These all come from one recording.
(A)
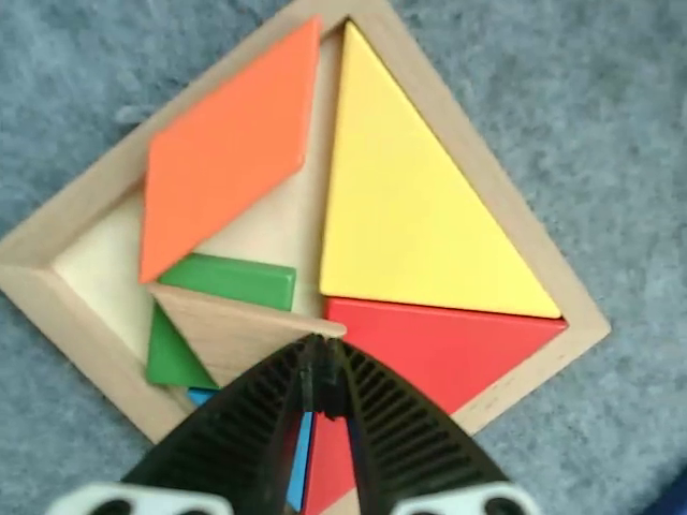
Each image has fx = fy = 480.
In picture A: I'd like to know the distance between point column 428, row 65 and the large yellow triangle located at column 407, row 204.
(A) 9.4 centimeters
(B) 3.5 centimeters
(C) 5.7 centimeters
B

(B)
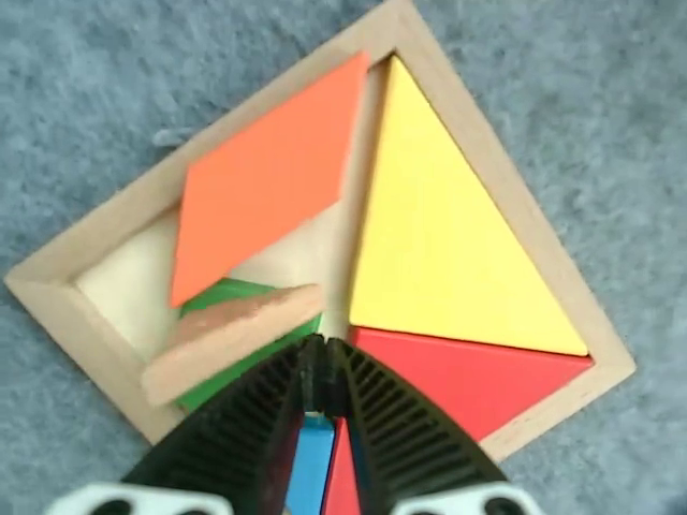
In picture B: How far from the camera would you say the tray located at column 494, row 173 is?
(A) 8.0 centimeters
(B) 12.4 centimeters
B

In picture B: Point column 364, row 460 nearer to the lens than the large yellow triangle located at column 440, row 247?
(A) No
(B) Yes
B

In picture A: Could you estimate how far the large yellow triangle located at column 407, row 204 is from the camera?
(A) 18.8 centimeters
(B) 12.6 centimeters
B

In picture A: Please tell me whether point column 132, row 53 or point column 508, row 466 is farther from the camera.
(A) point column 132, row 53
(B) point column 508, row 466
B

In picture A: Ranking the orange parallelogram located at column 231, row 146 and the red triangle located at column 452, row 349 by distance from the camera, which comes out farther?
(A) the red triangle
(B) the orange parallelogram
A

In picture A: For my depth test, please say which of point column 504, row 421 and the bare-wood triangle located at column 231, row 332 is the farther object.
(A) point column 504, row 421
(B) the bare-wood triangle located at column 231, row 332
A

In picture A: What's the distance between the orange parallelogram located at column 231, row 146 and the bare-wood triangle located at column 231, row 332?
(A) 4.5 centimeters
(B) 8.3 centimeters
A

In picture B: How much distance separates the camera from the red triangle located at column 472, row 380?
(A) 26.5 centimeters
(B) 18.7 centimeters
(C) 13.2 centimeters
C

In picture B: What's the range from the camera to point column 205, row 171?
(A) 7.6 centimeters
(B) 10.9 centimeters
B

